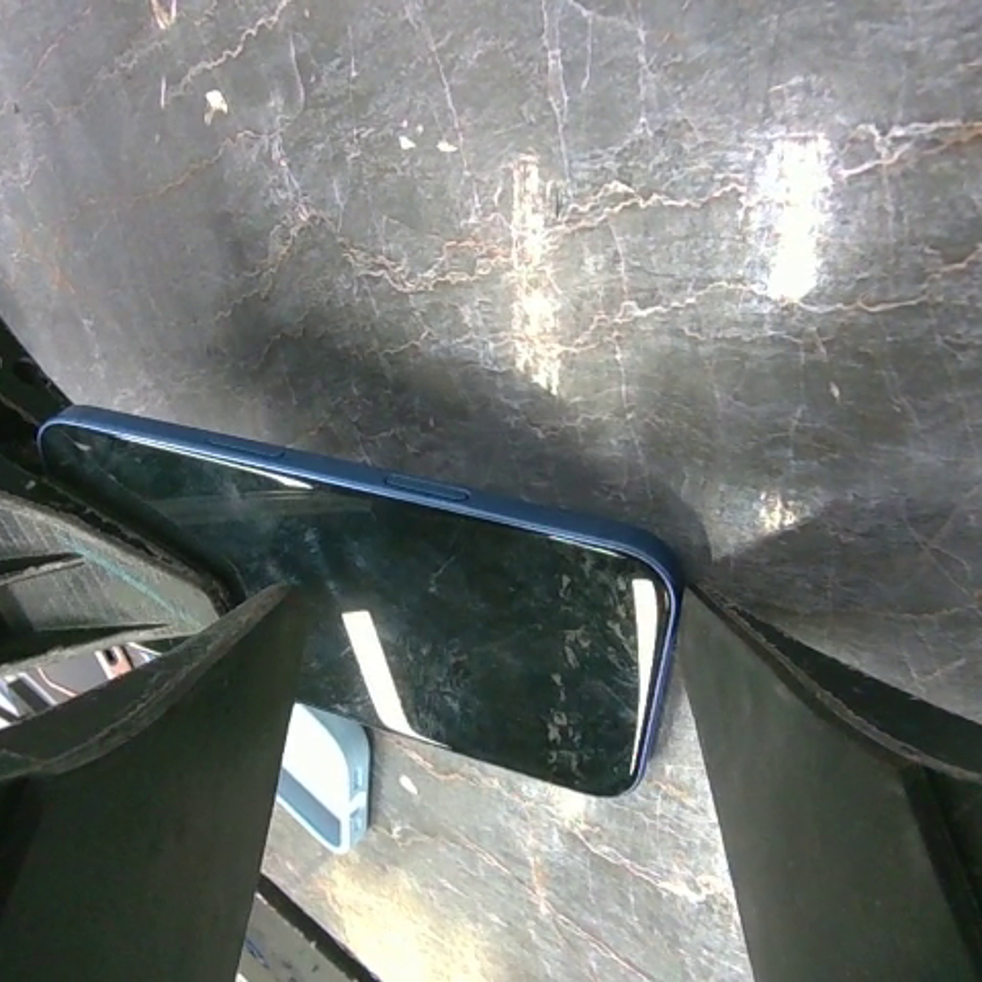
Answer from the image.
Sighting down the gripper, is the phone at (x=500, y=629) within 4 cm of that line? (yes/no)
yes
